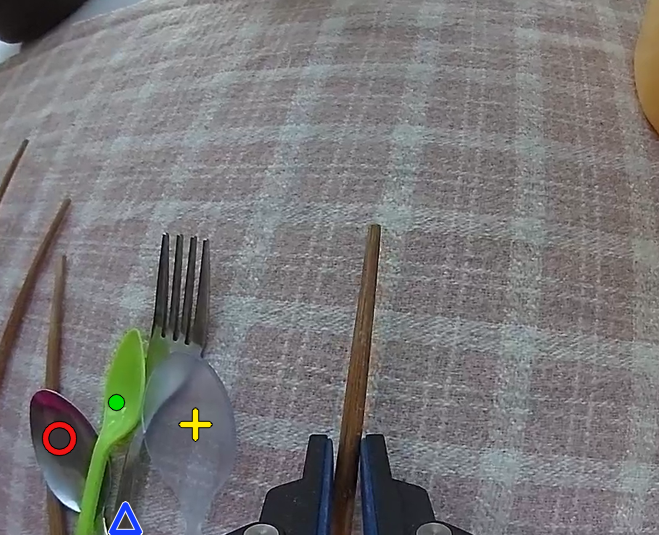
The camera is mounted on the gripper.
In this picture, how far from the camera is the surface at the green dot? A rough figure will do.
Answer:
15 centimetres
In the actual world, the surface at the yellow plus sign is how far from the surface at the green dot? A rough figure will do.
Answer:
4 centimetres
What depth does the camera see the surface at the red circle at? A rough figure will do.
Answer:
14 centimetres
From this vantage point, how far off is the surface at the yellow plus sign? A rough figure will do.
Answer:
14 centimetres
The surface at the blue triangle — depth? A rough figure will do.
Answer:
13 centimetres
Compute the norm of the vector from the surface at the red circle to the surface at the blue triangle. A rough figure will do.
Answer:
4 centimetres
